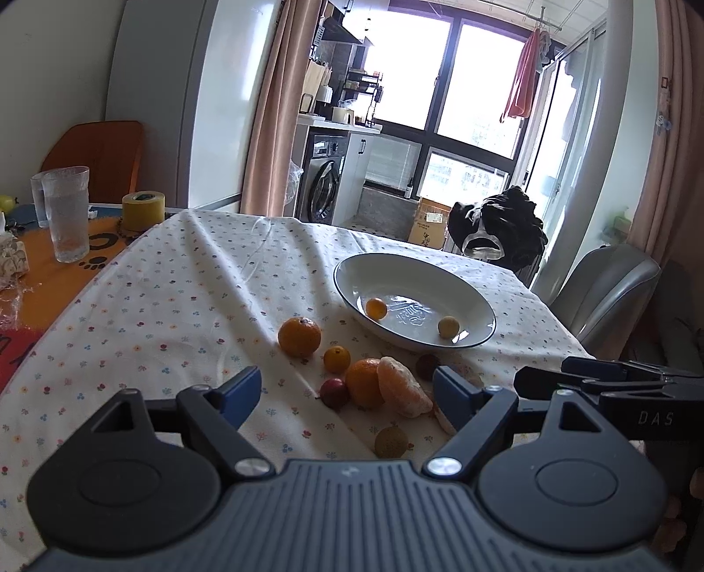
From the lens, the white bowl at (473, 297) is about 16.6 inches away.
The mandarin at (299, 337) appears at a camera distance of 11.5 inches.
Along the camera's viewing axis, the brownish round fruit at (390, 441) is 8.7 inches out.
Along the camera's viewing axis, the spot at pixel (481, 119) is 93.0 inches out.
Measured from the camera, the closer of the spot at pixel (90, 154) and the spot at pixel (136, 227) is the spot at pixel (136, 227).
In camera coordinates, the spot at pixel (434, 124) has a depth of 99.6 inches.
